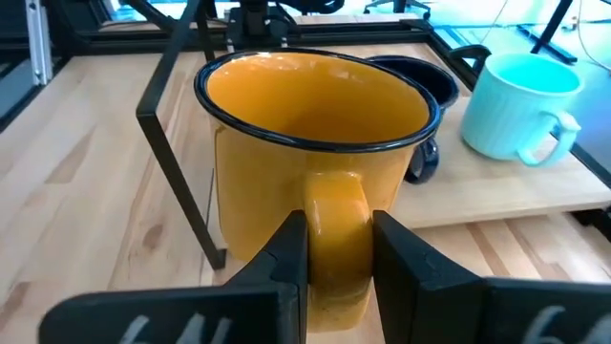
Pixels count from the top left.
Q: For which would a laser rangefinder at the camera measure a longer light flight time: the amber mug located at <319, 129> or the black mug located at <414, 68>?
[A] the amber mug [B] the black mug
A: B
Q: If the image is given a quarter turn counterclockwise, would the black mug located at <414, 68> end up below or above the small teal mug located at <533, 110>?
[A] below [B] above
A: A
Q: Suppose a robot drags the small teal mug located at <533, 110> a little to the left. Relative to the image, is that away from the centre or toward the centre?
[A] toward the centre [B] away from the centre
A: A
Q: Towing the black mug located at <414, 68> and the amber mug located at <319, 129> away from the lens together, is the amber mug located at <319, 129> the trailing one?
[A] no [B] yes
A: B
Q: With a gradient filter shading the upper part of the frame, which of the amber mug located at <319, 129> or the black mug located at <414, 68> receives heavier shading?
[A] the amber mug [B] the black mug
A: B
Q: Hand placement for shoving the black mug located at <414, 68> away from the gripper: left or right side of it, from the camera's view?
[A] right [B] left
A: B
